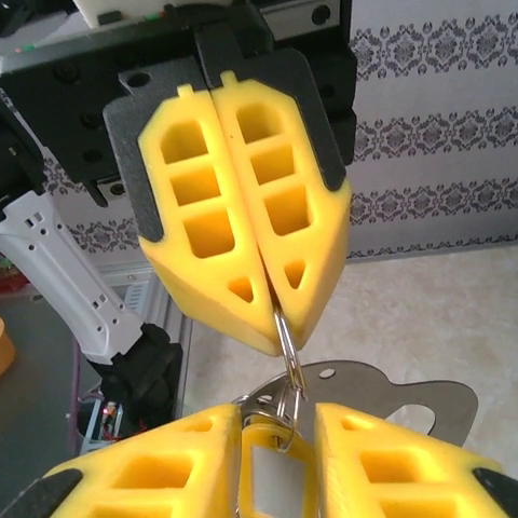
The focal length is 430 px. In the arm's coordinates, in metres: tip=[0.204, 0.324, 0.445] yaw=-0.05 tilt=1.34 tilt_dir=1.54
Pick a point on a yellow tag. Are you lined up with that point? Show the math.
Yellow tag: at (278, 480)
Going straight down, the gripper lands at: (283, 453)
Gap right in the picture ≈ -0.002 m
Gap up in the picture ≈ -0.004 m
Picture right, in the arm's axes = (cos(yaw), sin(yaw)) = (cos(-0.05), sin(-0.05)) = (0.999, -0.050)
Picture up, in the arm's axes = (-sin(yaw), cos(yaw)) = (0.050, 0.999)
Move = gap right × picture right + gap up × picture up = -0.002 × (0.999, -0.050) + (-0.004) × (0.050, 0.999) = (-0.002, -0.004) m
Target = tip + move = (0.204, 0.324) + (-0.002, -0.004) = (0.202, 0.320) m
Length of the move = √((-0.002)² + (-0.004)²) = 0.004 m
Lined up (within 0.02 m)? 0.004 < 0.02, so yes
